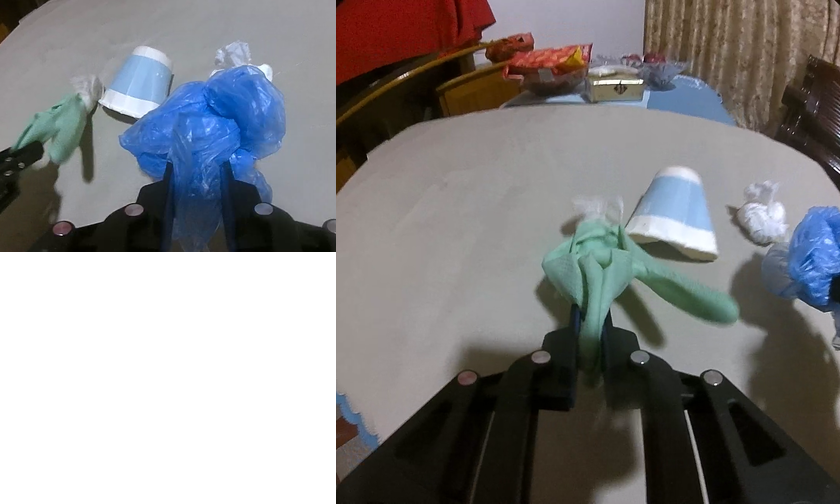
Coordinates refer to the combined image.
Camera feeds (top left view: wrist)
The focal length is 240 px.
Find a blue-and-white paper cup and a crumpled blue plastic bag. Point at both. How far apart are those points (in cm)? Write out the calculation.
Blue-and-white paper cup: pixel (138, 83), depth ≈ 23.9 cm
Crumpled blue plastic bag: pixel (217, 118), depth ≈ 11.9 cm
Gap in the image plane ≈ 7.5 cm
Depth gap = 23.9 - 11.9 = 12.0 cm
Total distance = sqrt(gap in the image plane^2 + depth gap^2) = sqrt(7.5^2 + 12.0^2) = 14.2 cm
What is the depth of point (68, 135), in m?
0.204
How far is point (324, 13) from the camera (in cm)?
29.9
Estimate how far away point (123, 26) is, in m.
0.407
